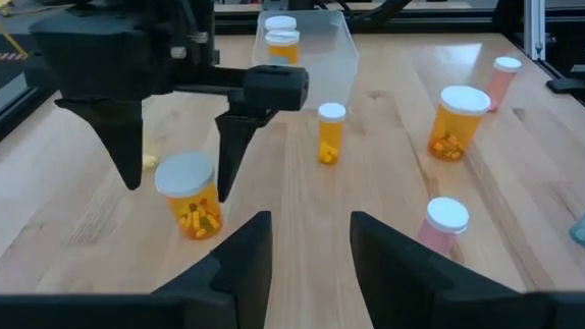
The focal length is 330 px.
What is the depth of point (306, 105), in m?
0.418
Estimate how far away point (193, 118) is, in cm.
41.9
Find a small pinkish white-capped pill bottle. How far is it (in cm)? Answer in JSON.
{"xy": [444, 226], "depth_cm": 21.4}
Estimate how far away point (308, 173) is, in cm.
33.8
